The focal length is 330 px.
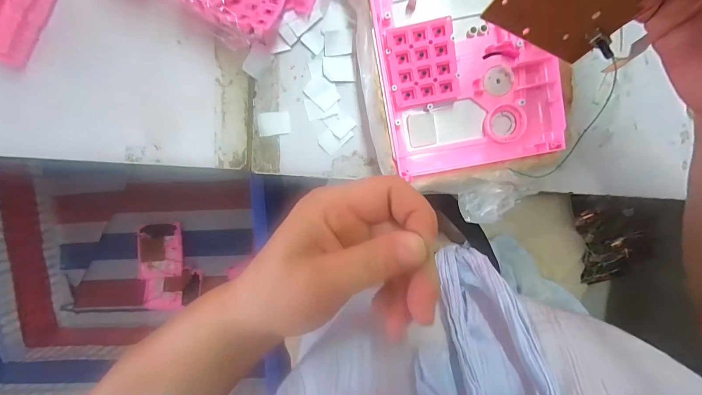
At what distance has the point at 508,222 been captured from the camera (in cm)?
36.4

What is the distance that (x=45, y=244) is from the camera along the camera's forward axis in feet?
3.330

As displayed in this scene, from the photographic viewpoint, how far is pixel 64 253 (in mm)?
1028

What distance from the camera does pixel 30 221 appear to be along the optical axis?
0.980 meters

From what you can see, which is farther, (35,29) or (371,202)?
(35,29)

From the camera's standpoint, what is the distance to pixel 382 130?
26.4cm

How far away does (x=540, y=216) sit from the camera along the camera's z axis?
0.359m

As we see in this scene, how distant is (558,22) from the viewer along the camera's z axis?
5.98 inches

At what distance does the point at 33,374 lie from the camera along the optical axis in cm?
91.3

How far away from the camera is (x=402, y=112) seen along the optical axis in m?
0.263

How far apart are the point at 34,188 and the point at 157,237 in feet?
1.271

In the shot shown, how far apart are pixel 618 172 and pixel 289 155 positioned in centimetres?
30.6

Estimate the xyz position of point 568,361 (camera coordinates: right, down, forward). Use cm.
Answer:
(12.3, 9.2, 18.1)

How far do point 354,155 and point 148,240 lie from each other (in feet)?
3.099

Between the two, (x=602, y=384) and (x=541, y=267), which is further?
(x=541, y=267)

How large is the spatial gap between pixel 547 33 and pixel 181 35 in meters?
0.284

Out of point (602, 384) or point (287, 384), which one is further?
point (287, 384)

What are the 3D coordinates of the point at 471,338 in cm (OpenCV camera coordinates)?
(7.6, 8.8, 20.3)

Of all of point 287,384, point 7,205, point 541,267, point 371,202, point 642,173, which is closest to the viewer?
point 371,202

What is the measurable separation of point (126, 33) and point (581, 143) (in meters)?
0.429

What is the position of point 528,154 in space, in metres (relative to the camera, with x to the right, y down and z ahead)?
(0.145, -0.035, 0.264)

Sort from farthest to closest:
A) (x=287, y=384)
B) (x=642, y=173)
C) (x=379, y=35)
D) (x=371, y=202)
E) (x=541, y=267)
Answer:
1. (x=541, y=267)
2. (x=642, y=173)
3. (x=379, y=35)
4. (x=287, y=384)
5. (x=371, y=202)
